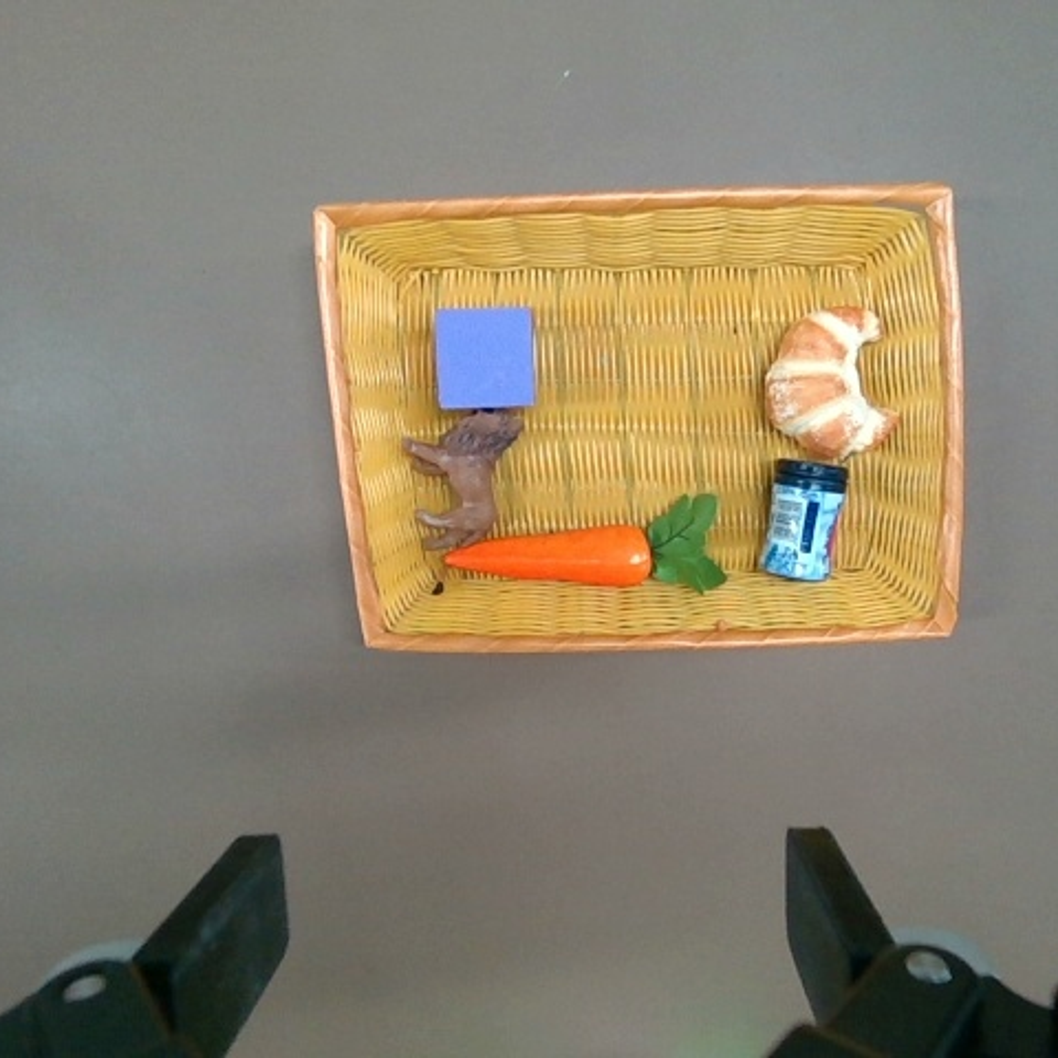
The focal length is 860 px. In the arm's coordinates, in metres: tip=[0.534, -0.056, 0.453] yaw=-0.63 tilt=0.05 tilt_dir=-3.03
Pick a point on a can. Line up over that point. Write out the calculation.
Can: pixel (807, 490)
Where the gripper would land: (598, 521)
Gap right in the image: about 0.141 m
Gap up in the image: about 0.025 m
Image right, in the arm's axes = (cos(yaw), sin(yaw)) = (cos(-0.63), sin(-0.63)) = (0.808, -0.589)
Image up, in the arm's axes = (-sin(yaw), cos(yaw)) = (0.589, 0.808)
Move = gap right * image right + gap up * image up = 0.141 * (0.808, -0.589) + 0.025 * (0.589, 0.808) = (0.129, -0.063) m
New position = tip + move = (0.534, -0.056) + (0.129, -0.063) = (0.663, -0.119) m
Length of the move = sqrt(0.129^2 + (-0.063)^2) = 0.144 m
Lined up to begin with (within 0.02 m)? 0.144 >= 0.02, so no
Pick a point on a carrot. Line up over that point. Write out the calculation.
Carrot: pixel (613, 556)
Where the gripper would land: (598, 521)
Gap right in the image: about 0.010 m
Gap up in the image: about -0.021 m
Image right, in the arm's axes = (cos(yaw), sin(yaw)) = (cos(-0.63), sin(-0.63)) = (0.808, -0.589)
Image up, in the arm's axes = (-sin(yaw), cos(yaw)) = (0.589, 0.808)
Move = gap right * image right + gap up * image up = 0.010 * (0.808, -0.589) + (-0.021) * (0.589, 0.808) = (-0.004, -0.023) m
New position = tip + move = (0.534, -0.056) + (-0.004, -0.023) = (0.530, -0.079) m
Length of the move = sqrt((-0.004)^2 + (-0.023)^2) = 0.023 m
Lined up to begin with (within 0.02 m)? 0.023 >= 0.02, so no
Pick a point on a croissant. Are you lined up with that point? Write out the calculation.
Croissant: pixel (818, 406)
Where the gripper would land: (598, 521)
Gap right in the image: about 0.146 m
Gap up in the image: about 0.079 m
Image right, in the arm's axes = (cos(yaw), sin(yaw)) = (cos(-0.63), sin(-0.63)) = (0.808, -0.589)
Image up, in the arm's axes = (-sin(yaw), cos(yaw)) = (0.589, 0.808)
Move = gap right * image right + gap up * image up = 0.146 * (0.808, -0.589) + 0.079 * (0.589, 0.808) = (0.164, -0.022) m
New position = tip + move = (0.534, -0.056) + (0.164, -0.022) = (0.698, -0.078) m
Length of the move = sqrt(0.164^2 + (-0.022)^2) = 0.165 m
Lined up (within 0.02 m)? 0.165 >= 0.02, so no
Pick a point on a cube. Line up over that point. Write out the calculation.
Cube: pixel (481, 342)
Where the gripper would land: (598, 521)
Gap right in the image: about -0.070 m
Gap up in the image: about 0.122 m
Image right, in the arm's axes = (cos(yaw), sin(yaw)) = (cos(-0.63), sin(-0.63)) = (0.808, -0.589)
Image up, in the arm's axes = (-sin(yaw), cos(yaw)) = (0.589, 0.808)
Move = gap right * image right + gap up * image up = -0.070 * (0.808, -0.589) + 0.122 * (0.589, 0.808) = (0.015, 0.140) m
New position = tip + move = (0.534, -0.056) + (0.015, 0.140) = (0.549, 0.084) m
Length of the move = sqrt(0.015^2 + 0.140^2) = 0.141 m
Lined up to begin with (within 0.02 m)? 0.141 >= 0.02, so no
